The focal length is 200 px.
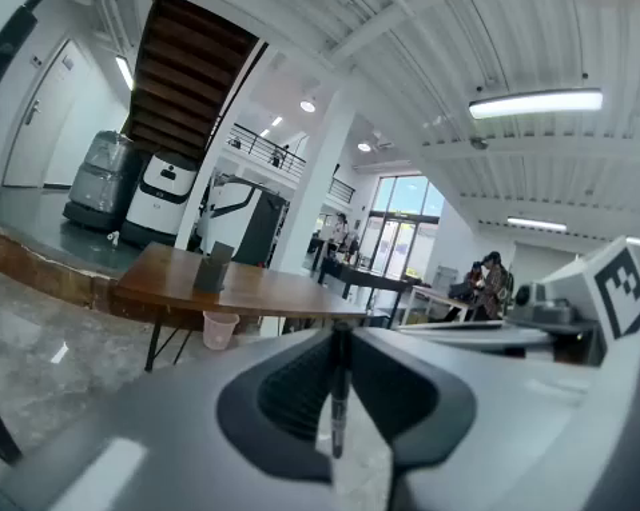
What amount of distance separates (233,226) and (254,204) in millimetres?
292

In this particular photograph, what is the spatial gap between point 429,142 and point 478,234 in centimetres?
383.6

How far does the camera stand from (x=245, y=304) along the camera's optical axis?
66.5 cm

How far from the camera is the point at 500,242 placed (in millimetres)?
4212

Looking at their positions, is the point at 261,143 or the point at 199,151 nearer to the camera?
the point at 199,151

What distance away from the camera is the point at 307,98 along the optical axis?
543.1cm

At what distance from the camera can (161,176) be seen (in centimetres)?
170.0

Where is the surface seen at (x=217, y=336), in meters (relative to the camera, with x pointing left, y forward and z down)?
(0.723, 1.328, 0.585)

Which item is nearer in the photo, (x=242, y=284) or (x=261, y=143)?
(x=242, y=284)

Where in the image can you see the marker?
(337, 403)

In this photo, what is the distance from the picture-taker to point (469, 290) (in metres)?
2.812

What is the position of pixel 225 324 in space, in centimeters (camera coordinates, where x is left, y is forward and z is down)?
(65.3, 132.3, 48.8)

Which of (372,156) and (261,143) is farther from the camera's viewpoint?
(372,156)

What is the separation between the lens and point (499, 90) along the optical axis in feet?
3.368

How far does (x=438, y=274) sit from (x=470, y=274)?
2.391m

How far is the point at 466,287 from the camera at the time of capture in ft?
9.426

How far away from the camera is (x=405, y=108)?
75.41 inches

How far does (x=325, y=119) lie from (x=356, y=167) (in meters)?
6.338
